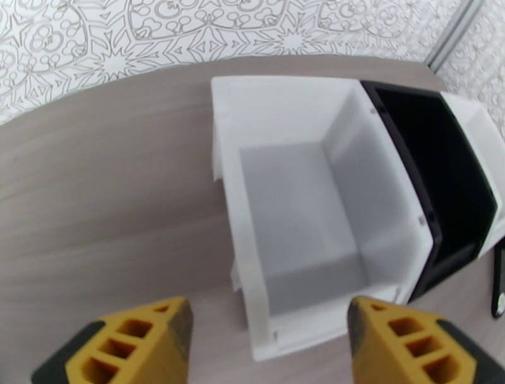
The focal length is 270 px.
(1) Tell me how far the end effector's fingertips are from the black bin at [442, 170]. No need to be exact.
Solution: ~0.25 m
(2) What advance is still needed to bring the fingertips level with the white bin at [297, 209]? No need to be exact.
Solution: ~0.12 m
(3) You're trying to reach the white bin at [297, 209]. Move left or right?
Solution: right
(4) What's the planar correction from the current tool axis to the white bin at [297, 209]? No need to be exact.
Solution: 0.02 m right, 0.03 m down
